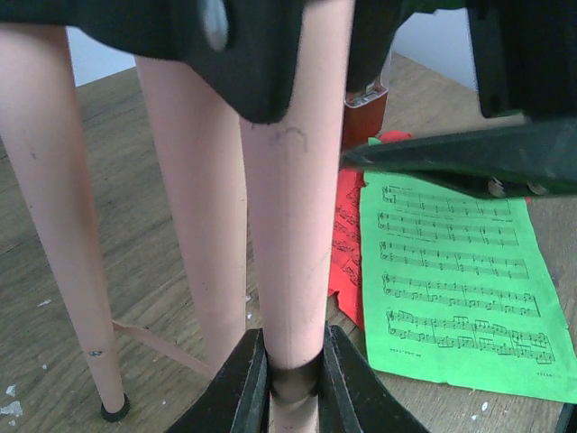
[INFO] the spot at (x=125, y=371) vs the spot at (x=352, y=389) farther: the spot at (x=125, y=371)
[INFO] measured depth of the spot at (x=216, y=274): 0.102 meters
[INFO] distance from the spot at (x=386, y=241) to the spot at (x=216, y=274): 0.322 meters
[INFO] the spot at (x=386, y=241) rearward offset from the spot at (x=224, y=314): 0.278 meters
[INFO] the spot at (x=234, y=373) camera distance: 0.066 meters
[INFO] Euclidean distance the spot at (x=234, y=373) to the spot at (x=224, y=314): 0.054 meters
